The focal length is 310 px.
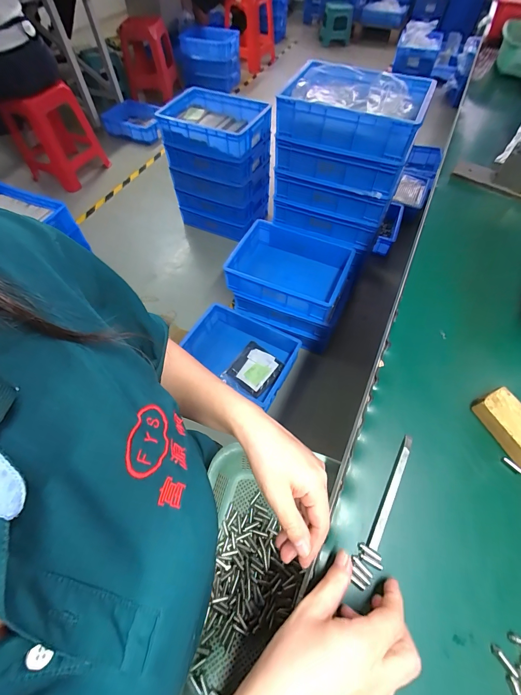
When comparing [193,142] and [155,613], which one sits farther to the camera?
[193,142]

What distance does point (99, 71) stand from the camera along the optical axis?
6.773ft

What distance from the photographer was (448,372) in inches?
15.44

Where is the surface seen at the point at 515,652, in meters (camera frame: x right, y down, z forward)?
(0.214, 0.257, 0.257)

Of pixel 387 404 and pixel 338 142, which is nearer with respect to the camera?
pixel 387 404

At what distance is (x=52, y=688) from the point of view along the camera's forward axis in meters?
0.14

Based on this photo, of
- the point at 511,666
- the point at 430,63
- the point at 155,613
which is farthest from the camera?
the point at 430,63

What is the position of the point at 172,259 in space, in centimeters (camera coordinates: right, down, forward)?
(-44.6, -44.6, 155.3)

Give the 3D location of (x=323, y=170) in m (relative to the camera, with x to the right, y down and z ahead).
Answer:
(0.199, -0.556, 0.957)

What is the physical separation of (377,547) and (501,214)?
63.2 centimetres

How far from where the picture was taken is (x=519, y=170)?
1.777ft

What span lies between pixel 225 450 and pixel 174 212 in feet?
6.09

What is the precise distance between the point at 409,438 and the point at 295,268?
3.358 ft

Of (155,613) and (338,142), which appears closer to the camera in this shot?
(155,613)

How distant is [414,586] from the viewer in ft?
0.92

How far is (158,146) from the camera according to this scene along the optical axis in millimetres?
1943

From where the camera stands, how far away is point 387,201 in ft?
3.15

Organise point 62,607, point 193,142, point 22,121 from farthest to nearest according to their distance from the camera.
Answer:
1. point 22,121
2. point 193,142
3. point 62,607

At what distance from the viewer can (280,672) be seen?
0.689 ft

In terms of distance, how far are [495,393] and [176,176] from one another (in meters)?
1.52

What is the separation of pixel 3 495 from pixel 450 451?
1.266 feet

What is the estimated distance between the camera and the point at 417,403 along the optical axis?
1.193 ft

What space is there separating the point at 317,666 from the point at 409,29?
2763 mm
